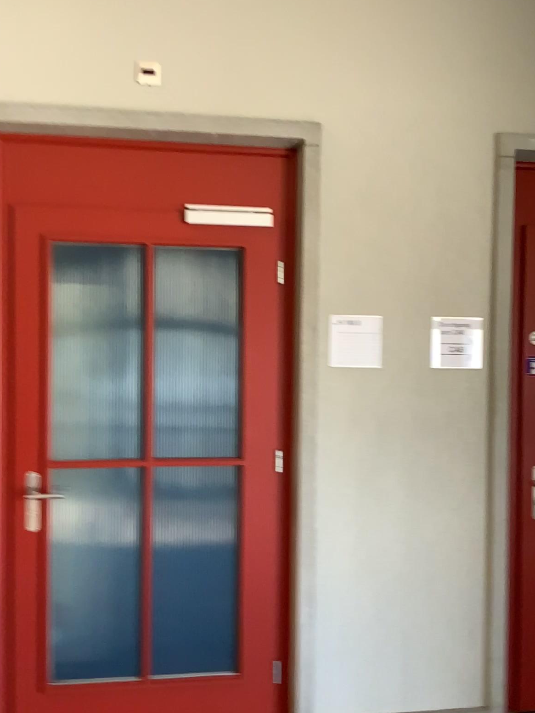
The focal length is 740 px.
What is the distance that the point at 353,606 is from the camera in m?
3.02

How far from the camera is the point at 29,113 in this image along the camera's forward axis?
2.81 metres

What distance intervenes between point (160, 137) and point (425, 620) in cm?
224

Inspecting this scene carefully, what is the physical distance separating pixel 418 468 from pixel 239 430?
759 millimetres

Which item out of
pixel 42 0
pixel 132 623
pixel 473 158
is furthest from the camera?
pixel 132 623

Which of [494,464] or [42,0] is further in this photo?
[494,464]

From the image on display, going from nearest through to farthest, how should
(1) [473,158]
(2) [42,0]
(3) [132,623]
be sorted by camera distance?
(2) [42,0]
(1) [473,158]
(3) [132,623]

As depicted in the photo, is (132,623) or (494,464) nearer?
(494,464)

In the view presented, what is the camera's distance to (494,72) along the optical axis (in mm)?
3061

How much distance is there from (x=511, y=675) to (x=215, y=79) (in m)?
2.76

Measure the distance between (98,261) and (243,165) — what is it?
1.13m

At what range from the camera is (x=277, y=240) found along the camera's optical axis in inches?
120

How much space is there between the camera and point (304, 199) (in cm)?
298

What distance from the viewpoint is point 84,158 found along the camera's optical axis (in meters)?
2.94

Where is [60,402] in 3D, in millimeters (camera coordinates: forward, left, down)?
(3757, 1050, 235)

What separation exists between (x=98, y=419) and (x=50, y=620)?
1.02m

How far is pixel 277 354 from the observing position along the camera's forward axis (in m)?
3.03

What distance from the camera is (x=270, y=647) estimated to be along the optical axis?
3.05 m

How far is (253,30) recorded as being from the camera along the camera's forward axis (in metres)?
2.93

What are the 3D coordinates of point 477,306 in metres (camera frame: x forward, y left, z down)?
(3.06, -0.87, -0.21)

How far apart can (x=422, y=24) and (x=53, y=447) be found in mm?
2630

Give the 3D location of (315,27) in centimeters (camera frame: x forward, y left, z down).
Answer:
(296, -19, -132)

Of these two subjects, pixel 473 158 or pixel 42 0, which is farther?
pixel 473 158
